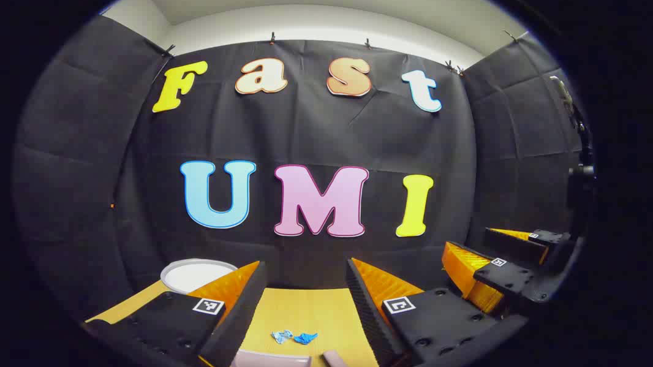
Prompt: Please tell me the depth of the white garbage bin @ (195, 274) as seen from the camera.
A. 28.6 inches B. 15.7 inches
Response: B

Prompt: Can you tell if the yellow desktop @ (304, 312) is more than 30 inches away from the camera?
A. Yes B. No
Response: B

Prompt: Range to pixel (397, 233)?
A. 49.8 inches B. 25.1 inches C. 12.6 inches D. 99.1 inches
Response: B

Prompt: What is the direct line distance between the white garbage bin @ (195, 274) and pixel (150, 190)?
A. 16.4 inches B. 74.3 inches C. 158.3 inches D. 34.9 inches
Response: A

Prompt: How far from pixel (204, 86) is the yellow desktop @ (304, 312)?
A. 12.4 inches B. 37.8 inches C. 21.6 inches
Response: B

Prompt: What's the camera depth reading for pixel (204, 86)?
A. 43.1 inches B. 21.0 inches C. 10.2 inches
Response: B

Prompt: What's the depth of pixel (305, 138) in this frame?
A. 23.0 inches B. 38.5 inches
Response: A

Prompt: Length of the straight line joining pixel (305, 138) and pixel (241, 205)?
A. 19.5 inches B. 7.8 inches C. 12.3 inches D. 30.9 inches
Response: C

